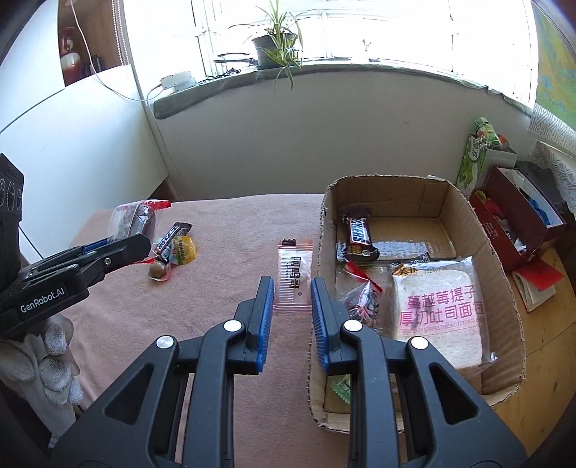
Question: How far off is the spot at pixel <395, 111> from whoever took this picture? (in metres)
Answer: 0.562 metres

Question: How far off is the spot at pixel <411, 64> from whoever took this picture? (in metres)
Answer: 0.926 metres

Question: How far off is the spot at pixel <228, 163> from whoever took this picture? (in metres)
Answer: 0.755 metres

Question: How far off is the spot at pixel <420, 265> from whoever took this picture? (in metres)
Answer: 0.176 metres

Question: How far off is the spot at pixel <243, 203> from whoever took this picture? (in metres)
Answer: 0.358 metres

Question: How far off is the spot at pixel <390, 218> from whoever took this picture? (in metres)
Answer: 0.280 metres

